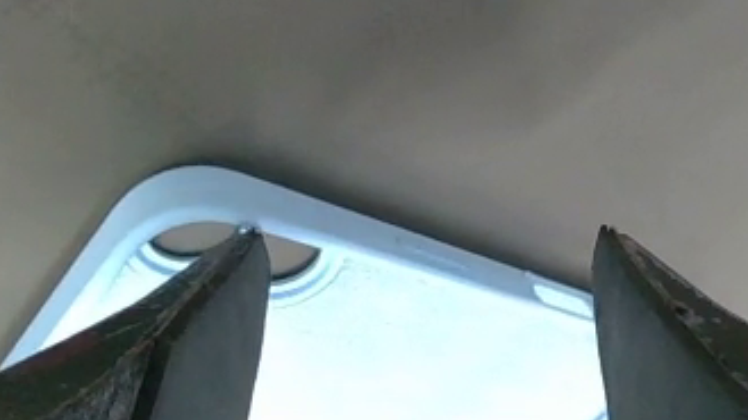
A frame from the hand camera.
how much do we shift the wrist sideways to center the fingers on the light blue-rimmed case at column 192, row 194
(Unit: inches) left 1.5 in
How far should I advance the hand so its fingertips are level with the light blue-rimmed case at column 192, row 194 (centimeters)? 0.6 cm
